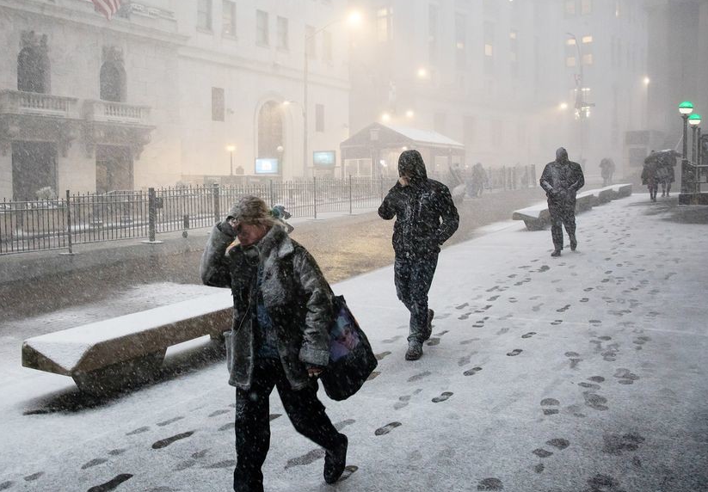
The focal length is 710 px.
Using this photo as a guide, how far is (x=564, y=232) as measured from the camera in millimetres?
16411

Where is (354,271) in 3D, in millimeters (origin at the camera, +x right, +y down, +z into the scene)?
(14, 461, 12775)

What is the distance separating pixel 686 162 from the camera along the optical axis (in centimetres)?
2321

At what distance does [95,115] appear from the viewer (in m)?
32.7

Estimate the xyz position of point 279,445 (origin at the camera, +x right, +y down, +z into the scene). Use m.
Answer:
(-0.49, 1.30, 4.57)

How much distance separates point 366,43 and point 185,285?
5663cm

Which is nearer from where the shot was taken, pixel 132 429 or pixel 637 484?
pixel 637 484

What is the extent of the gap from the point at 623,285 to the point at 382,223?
45.5 ft

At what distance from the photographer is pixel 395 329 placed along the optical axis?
7.85 metres

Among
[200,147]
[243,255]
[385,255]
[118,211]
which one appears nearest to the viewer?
[243,255]

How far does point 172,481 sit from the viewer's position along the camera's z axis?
158 inches

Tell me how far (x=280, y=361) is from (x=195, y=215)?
1836 cm

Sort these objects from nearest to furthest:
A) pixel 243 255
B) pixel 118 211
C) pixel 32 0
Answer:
1. pixel 243 255
2. pixel 118 211
3. pixel 32 0

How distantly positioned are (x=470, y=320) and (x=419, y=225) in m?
2.04

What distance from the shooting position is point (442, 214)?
6560 mm

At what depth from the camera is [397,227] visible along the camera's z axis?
22.1 ft

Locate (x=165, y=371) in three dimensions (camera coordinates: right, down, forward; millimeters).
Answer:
(-1735, 1153, 6450)

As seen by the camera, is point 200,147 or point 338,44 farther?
point 338,44

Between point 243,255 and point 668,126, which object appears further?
point 668,126

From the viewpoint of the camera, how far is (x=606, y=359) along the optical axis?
6319 mm

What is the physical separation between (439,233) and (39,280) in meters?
8.66

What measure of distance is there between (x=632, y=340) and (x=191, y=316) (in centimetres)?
426

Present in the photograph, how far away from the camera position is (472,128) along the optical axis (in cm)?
7444
